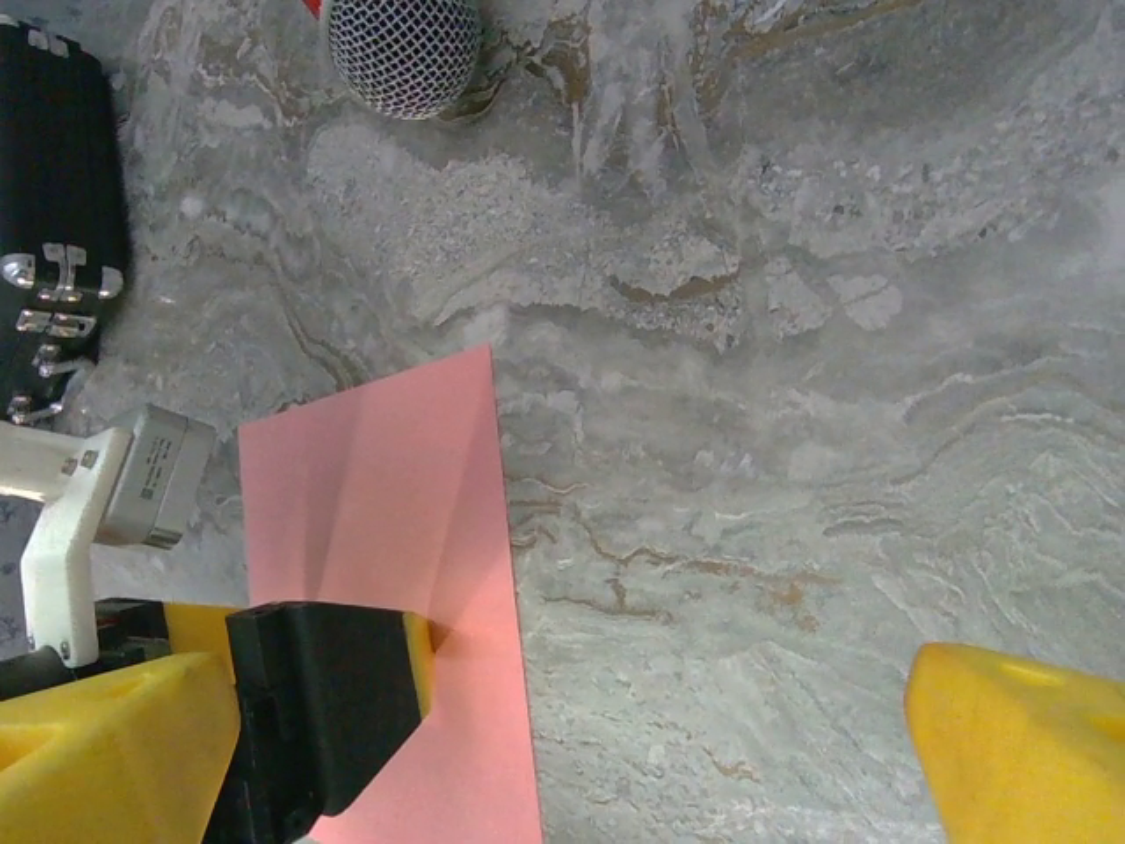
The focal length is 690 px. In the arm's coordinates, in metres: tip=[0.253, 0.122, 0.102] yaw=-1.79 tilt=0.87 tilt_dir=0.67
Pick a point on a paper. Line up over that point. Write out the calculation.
Paper: pixel (373, 484)
Where the gripper would land: (827, 589)
Offset right in the image ≈ -0.182 m
Offset up in the image ≈ 0.024 m
Image right, in the arm's axes = (cos(yaw), sin(yaw)) = (cos(-1.79), sin(-1.79)) = (-0.217, -0.976)
Image up, in the arm's axes = (-sin(yaw), cos(yaw)) = (0.976, -0.217)
Move = offset right × image right + offset up × image up = -0.182 × (-0.217, -0.976) + 0.024 × (0.976, -0.217) = (0.063, 0.172) m
New position = tip + move = (0.253, 0.122) + (0.063, 0.172) = (0.316, 0.294) m
Length of the move = √(0.063² + 0.172²) = 0.183 m
Lined up before the move (within 0.02 m)? 0.183 ≥ 0.02, so no
